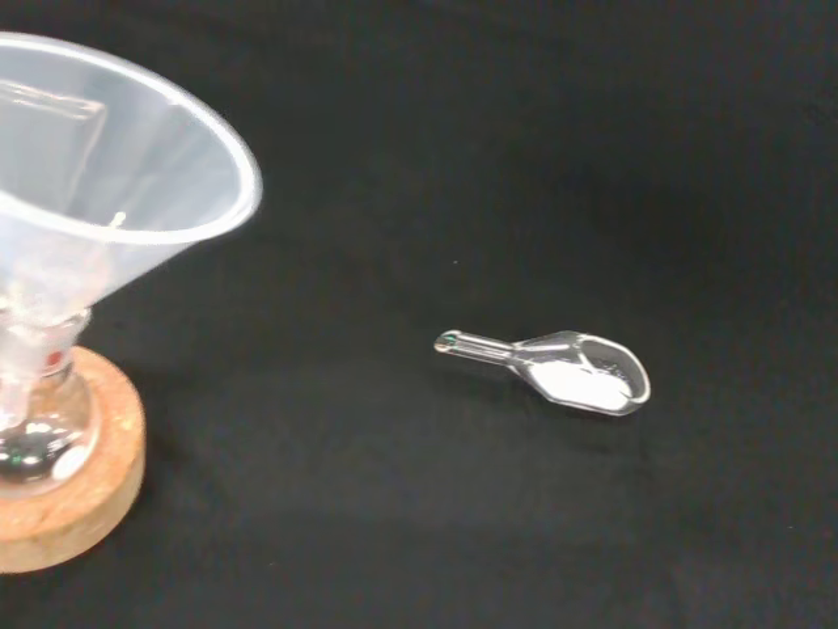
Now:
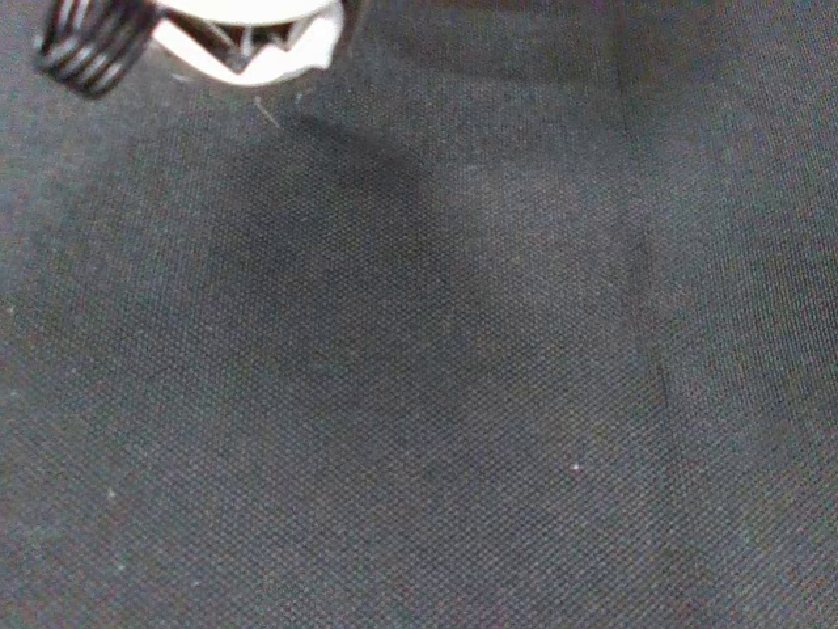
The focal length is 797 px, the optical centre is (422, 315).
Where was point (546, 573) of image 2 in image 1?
out of view
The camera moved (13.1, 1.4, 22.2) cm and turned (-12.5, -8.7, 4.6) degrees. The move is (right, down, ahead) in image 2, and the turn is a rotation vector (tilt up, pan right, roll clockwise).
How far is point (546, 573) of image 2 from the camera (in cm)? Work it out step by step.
Same point in image 1: out of view, so can't triangulate
Depth ~ 10.9 cm
